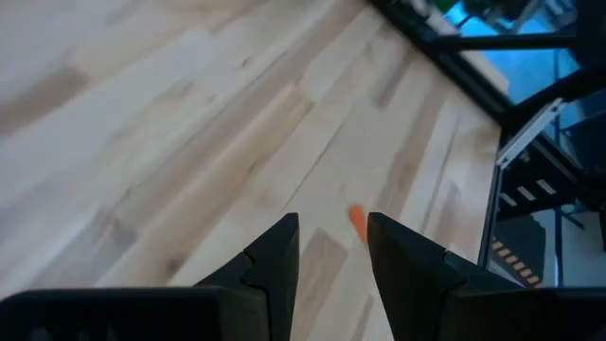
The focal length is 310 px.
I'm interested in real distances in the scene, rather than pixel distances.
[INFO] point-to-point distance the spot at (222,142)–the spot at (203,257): 12.2 centimetres.
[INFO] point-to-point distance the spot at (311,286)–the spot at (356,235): 8.4 centimetres.
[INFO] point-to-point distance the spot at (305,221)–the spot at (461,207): 27.1 centimetres.
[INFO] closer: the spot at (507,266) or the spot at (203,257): The spot at (203,257).
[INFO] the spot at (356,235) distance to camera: 36.1 centimetres.
